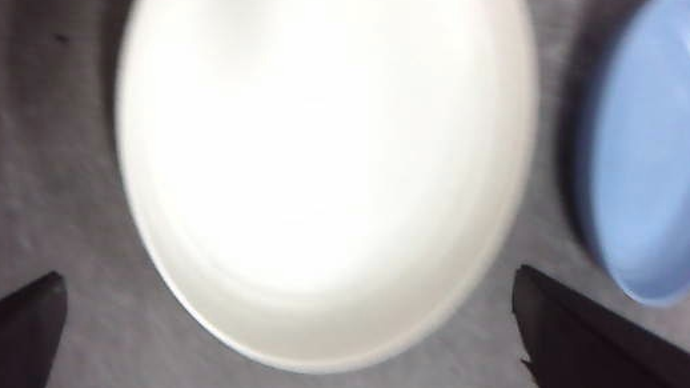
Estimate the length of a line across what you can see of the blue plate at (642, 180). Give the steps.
Physical size ≈ 17.8 cm
Edge pixels: (642, 7), (642, 302)
Size in the image = 302 - 7 = 295 px
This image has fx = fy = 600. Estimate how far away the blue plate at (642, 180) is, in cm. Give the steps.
Distance = focal length · physical size / size in the image = 600 · 17.8 / 295 = 36.2 cm
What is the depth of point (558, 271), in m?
0.365
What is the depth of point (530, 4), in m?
0.326
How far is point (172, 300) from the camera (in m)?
0.233
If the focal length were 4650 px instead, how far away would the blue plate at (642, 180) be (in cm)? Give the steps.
Distance = focal length · physical size / size in the image = 4650 · 17.8 / 295 = 280.6 cm
